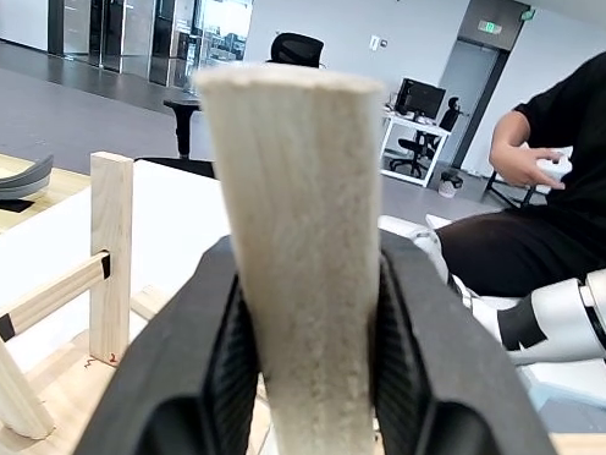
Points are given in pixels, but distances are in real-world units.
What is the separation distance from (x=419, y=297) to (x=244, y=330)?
3.1 centimetres

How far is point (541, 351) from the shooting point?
372 millimetres

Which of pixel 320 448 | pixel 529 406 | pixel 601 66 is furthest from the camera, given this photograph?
pixel 601 66

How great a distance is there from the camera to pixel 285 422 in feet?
0.263

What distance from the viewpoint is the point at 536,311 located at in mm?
377

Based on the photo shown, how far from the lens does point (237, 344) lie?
0.063 m

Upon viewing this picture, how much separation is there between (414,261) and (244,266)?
0.108 ft

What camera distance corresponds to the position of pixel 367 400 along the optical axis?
0.075m

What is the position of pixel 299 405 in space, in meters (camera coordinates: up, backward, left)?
(-0.037, -0.077, 0.001)

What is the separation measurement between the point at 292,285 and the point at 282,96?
1.19 inches

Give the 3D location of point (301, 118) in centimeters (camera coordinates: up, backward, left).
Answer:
(1.6, -5.3, 0.0)

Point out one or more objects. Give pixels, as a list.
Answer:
- crossbar (51,295)

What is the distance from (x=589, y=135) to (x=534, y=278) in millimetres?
336

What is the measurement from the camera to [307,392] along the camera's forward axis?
0.075m

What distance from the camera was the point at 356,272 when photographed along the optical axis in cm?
6.1

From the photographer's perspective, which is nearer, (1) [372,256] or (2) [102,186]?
(1) [372,256]

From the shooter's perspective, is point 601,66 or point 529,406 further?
point 601,66

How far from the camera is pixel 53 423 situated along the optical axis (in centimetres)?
31.5
